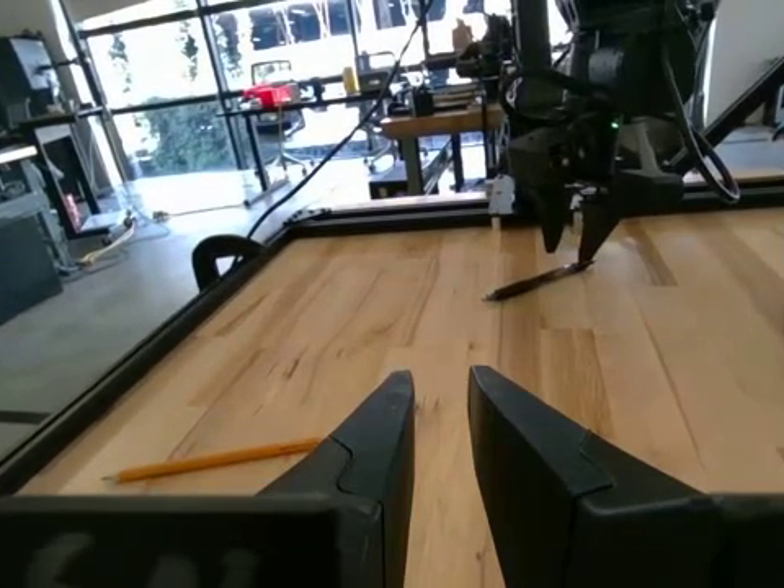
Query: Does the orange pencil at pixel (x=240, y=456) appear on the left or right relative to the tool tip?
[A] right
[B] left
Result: [B]
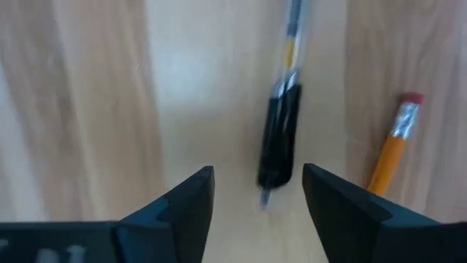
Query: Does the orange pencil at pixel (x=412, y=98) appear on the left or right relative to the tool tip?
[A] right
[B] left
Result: [A]
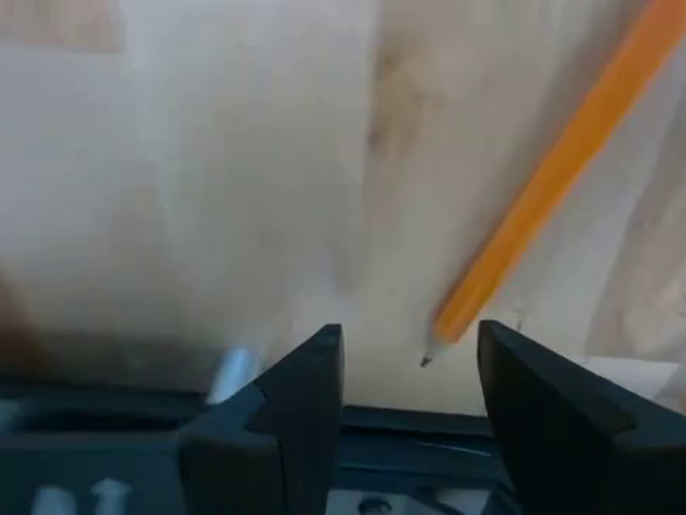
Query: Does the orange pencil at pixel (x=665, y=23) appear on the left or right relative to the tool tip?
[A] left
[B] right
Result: [B]
